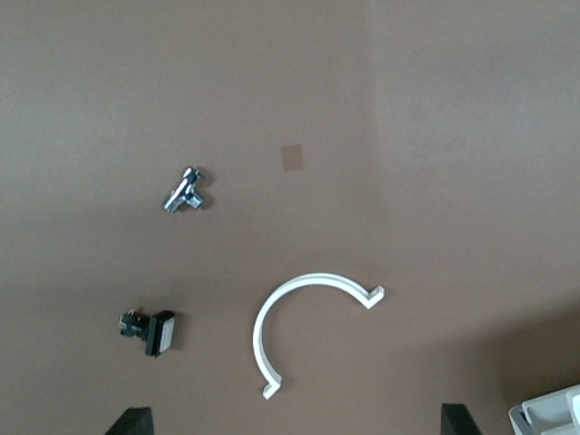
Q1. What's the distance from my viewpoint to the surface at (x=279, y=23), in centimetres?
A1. about 56.4 centimetres

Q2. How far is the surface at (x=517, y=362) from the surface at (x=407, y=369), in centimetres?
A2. about 14.0 centimetres

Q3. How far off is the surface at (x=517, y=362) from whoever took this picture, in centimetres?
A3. about 58.6 centimetres

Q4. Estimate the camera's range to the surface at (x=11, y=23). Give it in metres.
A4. about 0.594 metres

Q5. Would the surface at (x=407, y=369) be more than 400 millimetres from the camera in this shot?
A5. yes

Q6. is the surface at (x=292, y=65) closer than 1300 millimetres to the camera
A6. yes

